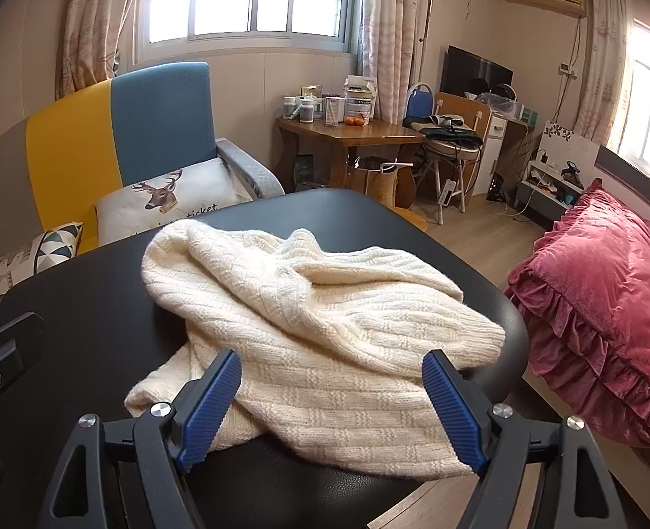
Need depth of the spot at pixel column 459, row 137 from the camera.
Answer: 1365 millimeters
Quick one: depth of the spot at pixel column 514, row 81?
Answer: 1684 millimeters
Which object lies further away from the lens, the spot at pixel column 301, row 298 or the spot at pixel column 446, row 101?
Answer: the spot at pixel column 446, row 101
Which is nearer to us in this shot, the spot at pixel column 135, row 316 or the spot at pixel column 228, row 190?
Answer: the spot at pixel column 135, row 316
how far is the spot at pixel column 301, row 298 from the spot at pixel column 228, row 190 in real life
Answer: 714 millimeters
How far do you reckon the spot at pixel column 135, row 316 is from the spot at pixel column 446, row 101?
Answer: 2123 millimeters
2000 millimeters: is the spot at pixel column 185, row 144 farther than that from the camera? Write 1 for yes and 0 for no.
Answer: 0
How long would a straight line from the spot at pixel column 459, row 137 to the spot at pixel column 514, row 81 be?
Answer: 1330 millimeters
